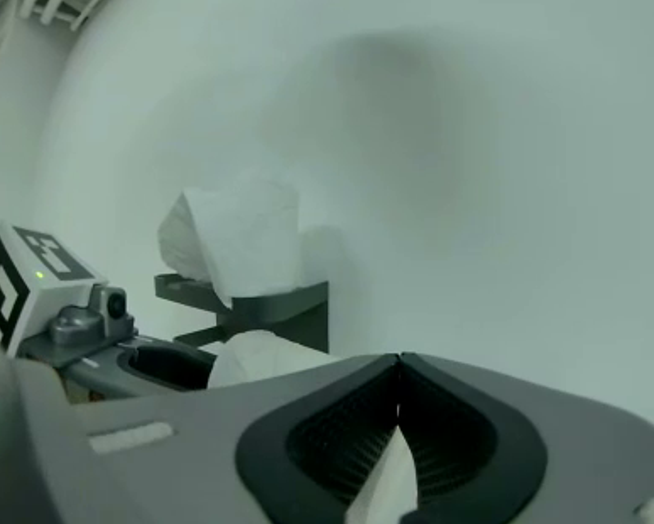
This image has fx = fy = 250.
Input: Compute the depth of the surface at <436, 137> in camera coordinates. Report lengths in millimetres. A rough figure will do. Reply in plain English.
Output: The camera is separated from the surface at <436, 137> by 222mm.
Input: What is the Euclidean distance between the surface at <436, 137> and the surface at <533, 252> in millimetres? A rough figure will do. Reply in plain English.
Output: Taking depth into account, the surface at <436, 137> and the surface at <533, 252> are 152mm apart.
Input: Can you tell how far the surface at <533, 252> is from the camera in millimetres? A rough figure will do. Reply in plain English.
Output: In this image, the depth of the surface at <533, 252> is roughly 190mm.
